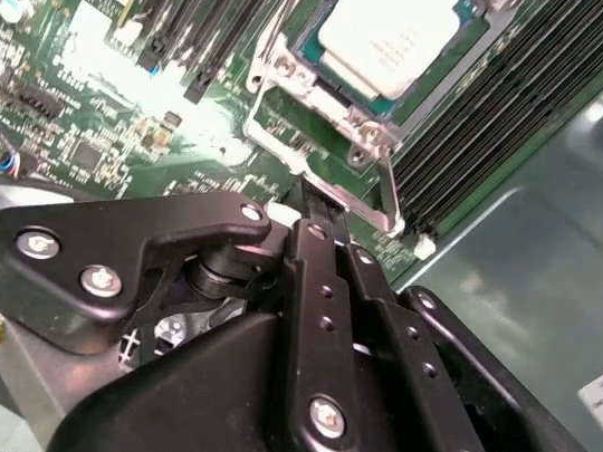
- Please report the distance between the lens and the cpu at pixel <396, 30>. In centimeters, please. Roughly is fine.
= 17
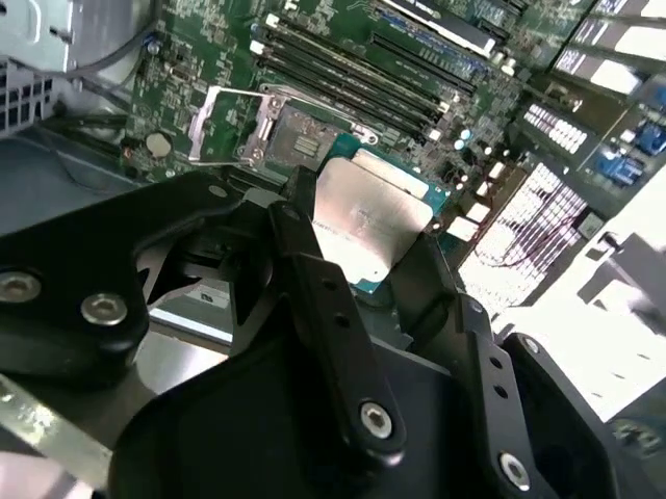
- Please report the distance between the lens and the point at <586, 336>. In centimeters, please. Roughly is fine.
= 48
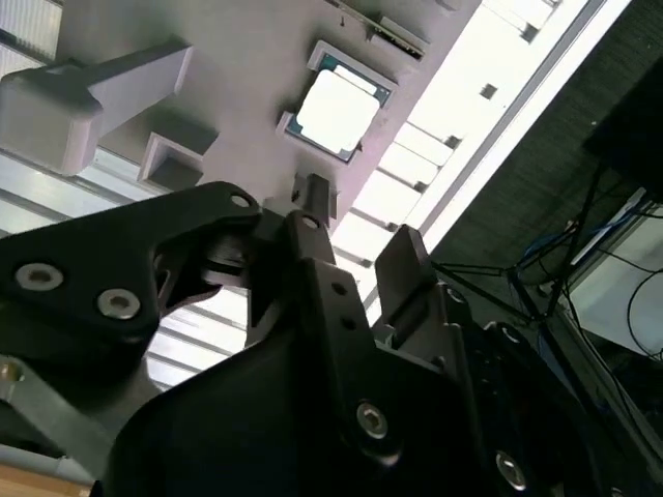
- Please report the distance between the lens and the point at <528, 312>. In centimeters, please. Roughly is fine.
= 108
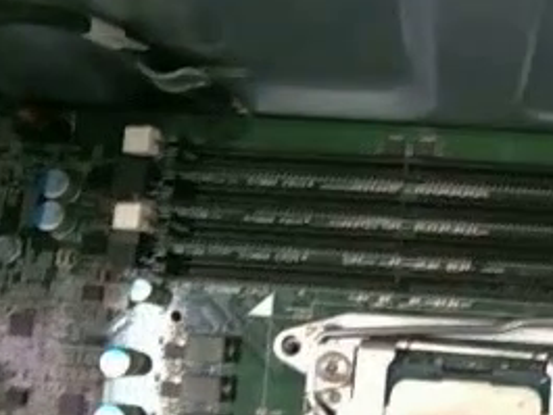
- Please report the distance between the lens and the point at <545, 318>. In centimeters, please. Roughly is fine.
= 21
